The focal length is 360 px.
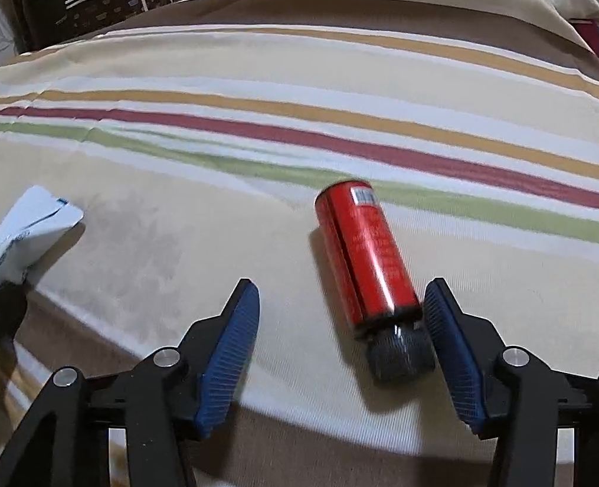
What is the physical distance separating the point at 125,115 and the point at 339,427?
21.1cm

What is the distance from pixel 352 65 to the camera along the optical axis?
0.662 ft

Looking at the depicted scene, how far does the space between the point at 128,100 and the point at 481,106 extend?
0.736 feet

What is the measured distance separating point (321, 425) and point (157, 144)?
0.524 ft

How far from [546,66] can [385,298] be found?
211 mm

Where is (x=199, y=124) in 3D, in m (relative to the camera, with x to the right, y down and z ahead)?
(-0.057, -0.064, 0.189)

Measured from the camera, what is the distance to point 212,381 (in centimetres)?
8.0

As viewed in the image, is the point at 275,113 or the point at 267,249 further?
the point at 275,113

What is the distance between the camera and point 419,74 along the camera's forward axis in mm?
191

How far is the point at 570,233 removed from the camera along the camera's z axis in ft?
0.406

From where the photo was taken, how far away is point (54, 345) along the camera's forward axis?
0.420 ft

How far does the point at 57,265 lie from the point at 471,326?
0.175 meters

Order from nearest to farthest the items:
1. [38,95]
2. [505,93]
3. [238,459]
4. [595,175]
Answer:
1. [238,459]
2. [595,175]
3. [505,93]
4. [38,95]

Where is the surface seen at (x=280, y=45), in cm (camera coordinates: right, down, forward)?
(-1.6, -13.6, 22.5)

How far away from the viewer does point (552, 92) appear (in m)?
0.171

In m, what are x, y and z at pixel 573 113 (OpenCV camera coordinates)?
(0.162, -0.073, 0.160)

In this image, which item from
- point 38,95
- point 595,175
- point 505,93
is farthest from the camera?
point 38,95

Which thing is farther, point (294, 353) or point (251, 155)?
point (251, 155)

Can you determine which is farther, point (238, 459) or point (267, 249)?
point (267, 249)

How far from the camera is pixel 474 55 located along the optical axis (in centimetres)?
19.6

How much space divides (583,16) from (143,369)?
479 millimetres

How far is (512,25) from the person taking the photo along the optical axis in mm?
195

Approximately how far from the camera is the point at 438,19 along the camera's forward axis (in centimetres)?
21.1
